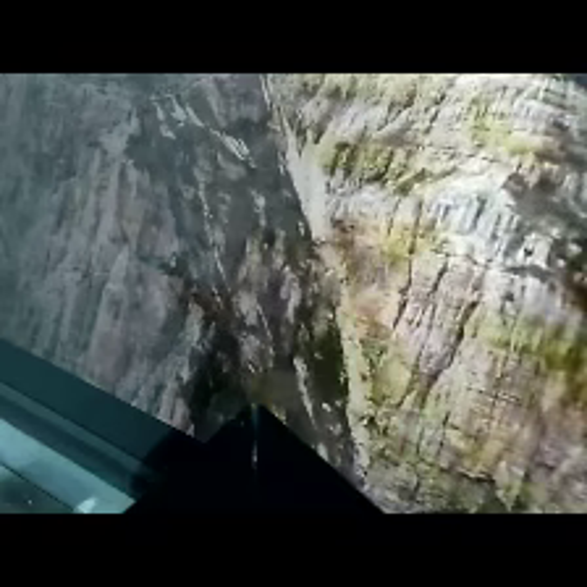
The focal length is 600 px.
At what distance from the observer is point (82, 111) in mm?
541

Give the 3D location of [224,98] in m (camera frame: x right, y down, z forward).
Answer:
(-0.024, -0.180, 0.472)

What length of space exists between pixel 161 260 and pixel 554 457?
324mm

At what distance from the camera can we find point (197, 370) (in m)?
0.491

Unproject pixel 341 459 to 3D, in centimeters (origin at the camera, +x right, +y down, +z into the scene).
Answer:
(6.3, 9.7, 43.8)

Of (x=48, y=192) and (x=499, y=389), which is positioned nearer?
(x=499, y=389)

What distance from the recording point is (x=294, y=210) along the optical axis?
1.465ft

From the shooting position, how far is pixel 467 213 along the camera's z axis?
39.0cm

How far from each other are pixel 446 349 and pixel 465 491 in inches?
3.74

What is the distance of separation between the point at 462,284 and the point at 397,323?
0.050 m

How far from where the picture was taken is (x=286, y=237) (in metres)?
0.450

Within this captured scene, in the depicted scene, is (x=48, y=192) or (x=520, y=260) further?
(x=48, y=192)

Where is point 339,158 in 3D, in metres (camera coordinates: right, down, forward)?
(0.060, -0.121, 0.429)

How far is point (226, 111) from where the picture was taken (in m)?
0.471

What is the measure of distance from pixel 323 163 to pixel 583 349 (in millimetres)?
211

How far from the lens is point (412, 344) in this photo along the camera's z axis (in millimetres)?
411

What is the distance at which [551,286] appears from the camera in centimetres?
37.0

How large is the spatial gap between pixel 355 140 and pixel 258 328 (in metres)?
0.155

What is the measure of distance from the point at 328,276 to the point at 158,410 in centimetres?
18.9

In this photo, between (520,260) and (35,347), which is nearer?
(520,260)

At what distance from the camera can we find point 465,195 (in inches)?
15.37
